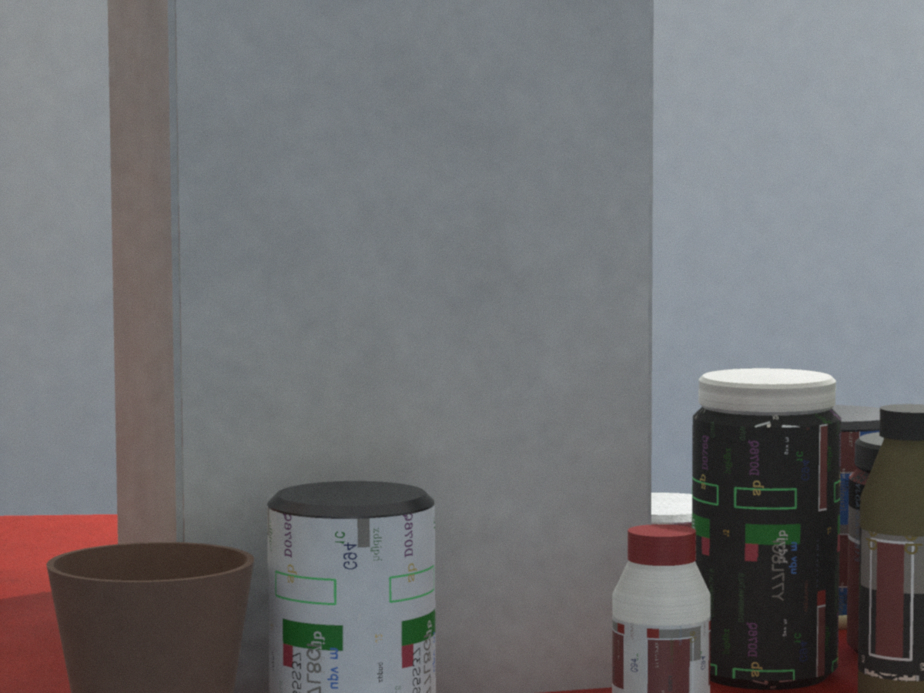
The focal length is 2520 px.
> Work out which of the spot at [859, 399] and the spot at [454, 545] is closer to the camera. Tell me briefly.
Looks like the spot at [454, 545].
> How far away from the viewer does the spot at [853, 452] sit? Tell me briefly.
About 133.1 cm.
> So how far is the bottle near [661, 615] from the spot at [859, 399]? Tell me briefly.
It's about 355.7 cm.
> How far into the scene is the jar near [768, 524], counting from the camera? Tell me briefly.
I'd say 119.1 cm.
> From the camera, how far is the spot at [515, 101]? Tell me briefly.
It's roughly 116.9 cm from the lens.
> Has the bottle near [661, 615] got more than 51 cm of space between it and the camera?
Yes
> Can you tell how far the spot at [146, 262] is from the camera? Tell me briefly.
Depth: 121.5 cm.
